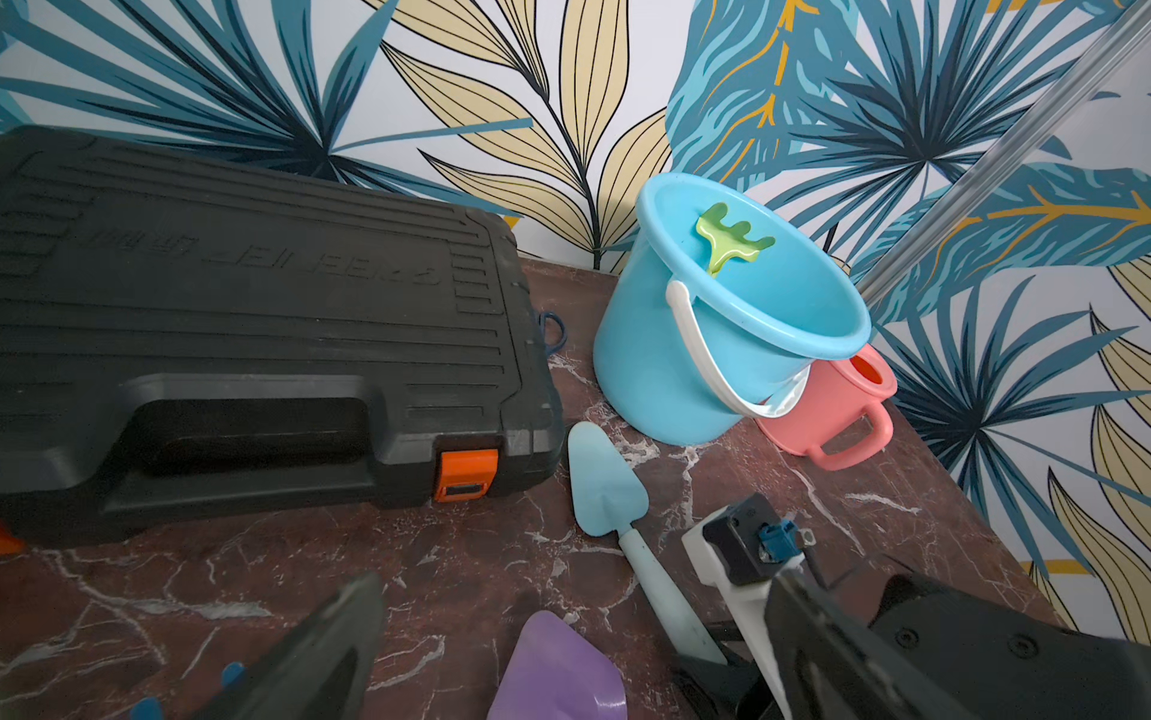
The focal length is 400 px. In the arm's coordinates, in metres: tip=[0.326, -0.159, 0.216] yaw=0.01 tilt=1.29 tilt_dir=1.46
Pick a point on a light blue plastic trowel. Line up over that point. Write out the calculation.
Light blue plastic trowel: at (609, 496)
Where the gripper would land: (433, 711)
Offset right in the image ~ 0.113 m
Offset up in the image ~ 0.141 m
Image right, in the arm's axes = (cos(yaw), sin(yaw)) = (cos(0.01), sin(0.01)) = (1.000, 0.010)
Image up, in the arm's axes = (-sin(yaw), cos(yaw)) = (-0.010, 1.000)
Move = offset right * image right + offset up * image up = 0.113 * (1.000, 0.010) + 0.141 * (-0.010, 1.000) = (0.112, 0.142) m
New position = tip + move = (0.326, -0.159) + (0.112, 0.142) = (0.438, -0.017) m
Distance to move = sqrt(0.112**2 + 0.142**2) = 0.181 m
Lined up to begin with (within 0.02 m)? 0.181 >= 0.02, so no
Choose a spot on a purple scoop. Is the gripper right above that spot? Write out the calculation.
Purple scoop: at (561, 681)
Where the gripper would land: (433, 711)
Offset right in the image ~ 0.071 m
Offset up in the image ~ 0.016 m
Image right, in the arm's axes = (cos(yaw), sin(yaw)) = (cos(0.01), sin(0.01)) = (1.000, 0.010)
Image up, in the arm's axes = (-sin(yaw), cos(yaw)) = (-0.010, 1.000)
Move = offset right * image right + offset up * image up = 0.071 * (1.000, 0.010) + 0.016 * (-0.010, 1.000) = (0.071, 0.017) m
New position = tip + move = (0.326, -0.159) + (0.071, 0.017) = (0.397, -0.142) m
Distance to move = sqrt(0.071**2 + 0.017**2) = 0.073 m
Lined up (within 0.02 m)? 0.073 >= 0.02, so no
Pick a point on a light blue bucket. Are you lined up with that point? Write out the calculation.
Light blue bucket: at (701, 341)
Where the gripper would land: (433, 711)
Offset right in the image ~ 0.112 m
Offset up in the image ~ 0.173 m
Image right, in the arm's axes = (cos(yaw), sin(yaw)) = (cos(0.01), sin(0.01)) = (1.000, 0.010)
Image up, in the arm's axes = (-sin(yaw), cos(yaw)) = (-0.010, 1.000)
Move = offset right * image right + offset up * image up = 0.112 * (1.000, 0.010) + 0.173 * (-0.010, 1.000) = (0.110, 0.174) m
New position = tip + move = (0.326, -0.159) + (0.110, 0.174) = (0.436, 0.015) m
Distance to move = sqrt(0.110**2 + 0.174**2) = 0.206 m
Lined up (within 0.02 m)? 0.206 >= 0.02, so no
